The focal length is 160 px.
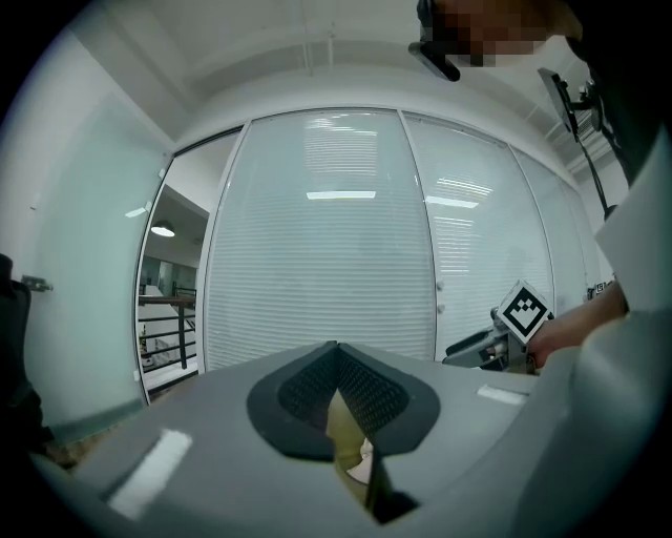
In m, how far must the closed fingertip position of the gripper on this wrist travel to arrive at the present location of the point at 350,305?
0.553

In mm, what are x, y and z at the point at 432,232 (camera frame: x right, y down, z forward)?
(472, -164, 692)

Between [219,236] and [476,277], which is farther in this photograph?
[219,236]

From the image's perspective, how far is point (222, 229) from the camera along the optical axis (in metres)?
0.736

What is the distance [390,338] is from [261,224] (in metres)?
0.798

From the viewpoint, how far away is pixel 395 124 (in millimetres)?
843

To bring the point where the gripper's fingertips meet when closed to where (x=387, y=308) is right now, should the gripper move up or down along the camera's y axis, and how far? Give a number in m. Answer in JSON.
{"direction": "down", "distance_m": 0.125}

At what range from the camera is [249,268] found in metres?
0.694

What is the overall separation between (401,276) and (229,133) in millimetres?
1708

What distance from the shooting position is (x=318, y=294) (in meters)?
0.663

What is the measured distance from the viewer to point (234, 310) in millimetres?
661

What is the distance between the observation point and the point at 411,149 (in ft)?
2.601

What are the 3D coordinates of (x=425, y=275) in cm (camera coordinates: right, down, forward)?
(41.0, 4.3, 65.9)

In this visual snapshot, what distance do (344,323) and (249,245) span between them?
577 millimetres

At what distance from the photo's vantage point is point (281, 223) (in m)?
0.728

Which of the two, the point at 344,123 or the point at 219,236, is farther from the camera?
the point at 344,123

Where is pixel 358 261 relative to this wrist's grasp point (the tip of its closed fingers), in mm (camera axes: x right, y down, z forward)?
(94, -76, 572)

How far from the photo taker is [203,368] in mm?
590

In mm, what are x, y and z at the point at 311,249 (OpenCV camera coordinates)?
(-107, -75, 699)

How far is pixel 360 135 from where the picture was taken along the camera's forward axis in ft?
2.702

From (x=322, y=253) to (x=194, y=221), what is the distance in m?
2.469

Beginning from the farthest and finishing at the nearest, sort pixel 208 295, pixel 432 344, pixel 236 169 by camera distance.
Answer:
pixel 236 169 → pixel 208 295 → pixel 432 344

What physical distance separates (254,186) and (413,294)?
38.86 inches

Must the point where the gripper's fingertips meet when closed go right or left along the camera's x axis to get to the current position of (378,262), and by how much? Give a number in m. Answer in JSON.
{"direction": "right", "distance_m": 0.182}

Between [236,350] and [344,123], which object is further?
[344,123]

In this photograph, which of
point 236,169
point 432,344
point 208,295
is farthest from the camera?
point 236,169

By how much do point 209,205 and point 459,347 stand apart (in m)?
2.804
